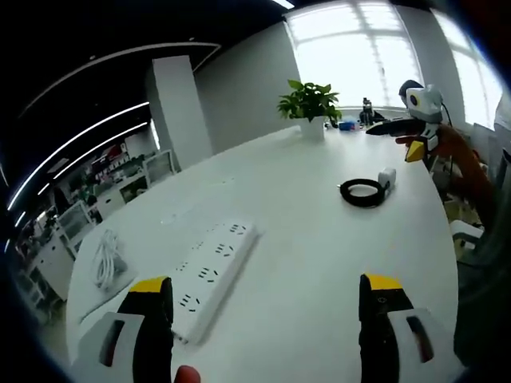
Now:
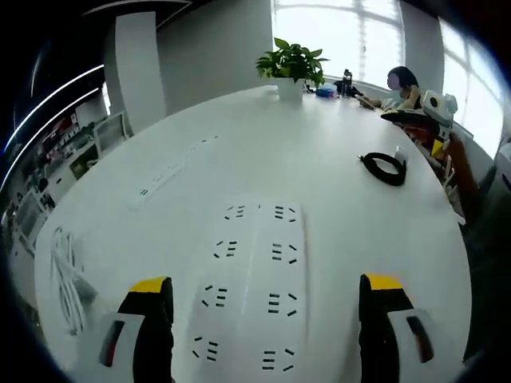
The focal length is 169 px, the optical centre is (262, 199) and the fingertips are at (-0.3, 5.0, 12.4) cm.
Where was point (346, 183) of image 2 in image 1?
[324, 212]
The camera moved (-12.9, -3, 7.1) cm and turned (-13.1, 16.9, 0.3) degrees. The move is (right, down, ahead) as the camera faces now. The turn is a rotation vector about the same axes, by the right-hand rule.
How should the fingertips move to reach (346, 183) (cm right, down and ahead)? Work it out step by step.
Same point in image 1: (324, 212)
Lens distortion: too large to triangulate
Depth ≈ 24.5 cm
Right of the camera ≈ 13.4 cm
Down from the camera ≈ -2.5 cm
From the fingertips = (right, down, depth) − fingertips = (13.4, -2.5, 24.5) − (-0.3, 5.0, 12.4) = (13.7, -7.5, 12.1) cm
Would the fingertips close on that exact spot? no
